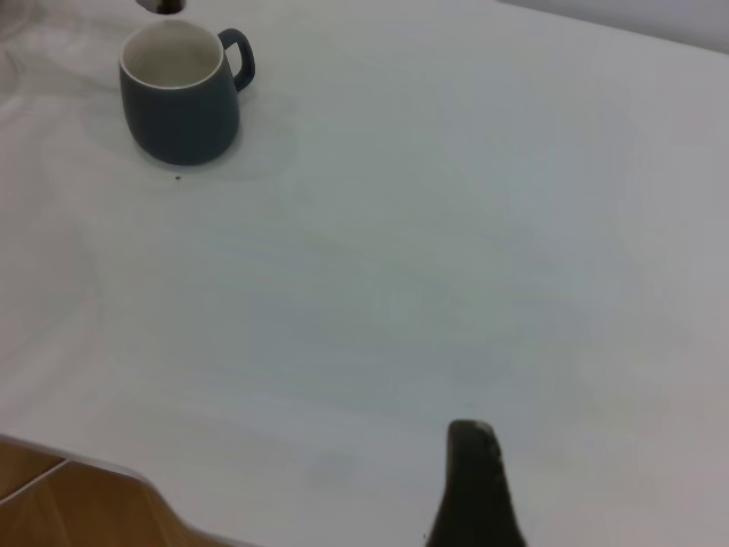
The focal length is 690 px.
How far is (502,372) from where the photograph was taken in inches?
20.19

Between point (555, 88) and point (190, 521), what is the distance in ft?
1.651

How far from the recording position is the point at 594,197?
60.3 cm

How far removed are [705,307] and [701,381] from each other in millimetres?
66

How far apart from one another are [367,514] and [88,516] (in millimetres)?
941

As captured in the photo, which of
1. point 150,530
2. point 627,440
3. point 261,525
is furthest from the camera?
point 150,530

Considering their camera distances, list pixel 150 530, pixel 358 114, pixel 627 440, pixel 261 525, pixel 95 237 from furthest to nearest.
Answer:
pixel 150 530
pixel 358 114
pixel 95 237
pixel 627 440
pixel 261 525

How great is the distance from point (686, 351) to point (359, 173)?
11.70 inches

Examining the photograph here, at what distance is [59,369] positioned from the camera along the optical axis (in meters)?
0.497

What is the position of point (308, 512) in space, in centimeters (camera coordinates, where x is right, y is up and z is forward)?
(-3.3, -15.2, 45.4)

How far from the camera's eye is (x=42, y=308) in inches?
20.55

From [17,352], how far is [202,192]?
0.620ft

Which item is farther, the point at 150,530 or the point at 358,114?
the point at 150,530

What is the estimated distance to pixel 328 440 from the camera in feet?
1.572

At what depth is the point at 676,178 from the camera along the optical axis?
0.619 metres

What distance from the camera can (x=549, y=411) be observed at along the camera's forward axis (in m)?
0.498

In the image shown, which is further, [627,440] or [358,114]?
[358,114]

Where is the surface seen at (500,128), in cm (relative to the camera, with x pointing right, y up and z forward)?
(13.1, 13.9, 64.1)

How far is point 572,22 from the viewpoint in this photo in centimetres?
72.2

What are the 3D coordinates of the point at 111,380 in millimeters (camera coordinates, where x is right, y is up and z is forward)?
(-175, -72, 495)

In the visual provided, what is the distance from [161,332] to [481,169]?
0.306 meters

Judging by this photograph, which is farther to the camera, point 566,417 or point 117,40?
point 117,40

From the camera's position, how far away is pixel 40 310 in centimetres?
52.1
